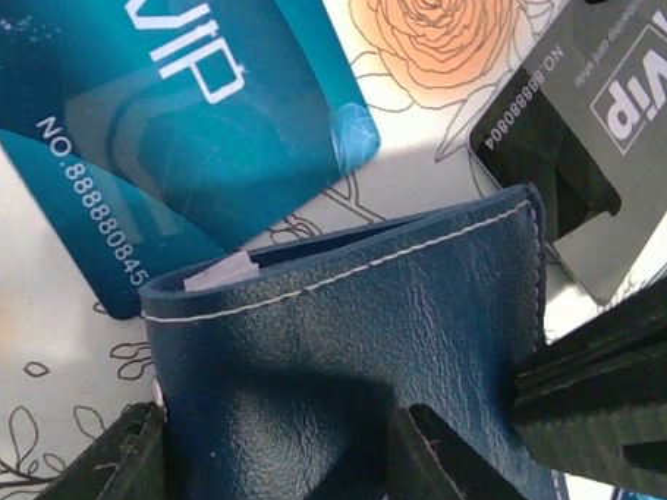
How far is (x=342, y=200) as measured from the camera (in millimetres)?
109

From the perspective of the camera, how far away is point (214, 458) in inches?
3.38

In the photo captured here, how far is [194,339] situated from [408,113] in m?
0.057

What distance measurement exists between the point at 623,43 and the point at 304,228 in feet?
0.276

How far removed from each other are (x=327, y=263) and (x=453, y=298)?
0.025 m

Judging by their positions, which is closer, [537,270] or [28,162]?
[28,162]

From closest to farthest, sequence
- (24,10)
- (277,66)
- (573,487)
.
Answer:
(24,10) < (277,66) < (573,487)

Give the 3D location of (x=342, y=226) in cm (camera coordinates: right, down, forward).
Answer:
(0.1, -0.4, 11.0)

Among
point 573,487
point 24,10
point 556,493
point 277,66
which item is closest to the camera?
point 24,10

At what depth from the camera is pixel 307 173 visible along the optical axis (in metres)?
0.104

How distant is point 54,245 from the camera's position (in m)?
0.085

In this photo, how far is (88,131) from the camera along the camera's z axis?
0.084 meters

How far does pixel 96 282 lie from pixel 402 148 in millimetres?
57

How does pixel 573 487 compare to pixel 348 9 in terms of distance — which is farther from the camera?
pixel 573 487

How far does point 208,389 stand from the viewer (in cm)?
8.3

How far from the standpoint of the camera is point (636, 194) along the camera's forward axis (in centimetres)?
14.6

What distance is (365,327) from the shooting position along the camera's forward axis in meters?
0.093

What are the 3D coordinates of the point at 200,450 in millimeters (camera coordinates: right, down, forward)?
(-18, 27, 86)

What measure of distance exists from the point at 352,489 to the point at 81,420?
0.135 feet

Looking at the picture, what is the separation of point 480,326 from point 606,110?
0.061m

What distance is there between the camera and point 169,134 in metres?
0.091

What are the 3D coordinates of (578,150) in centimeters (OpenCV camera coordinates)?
(5.0, -2.1, 13.6)
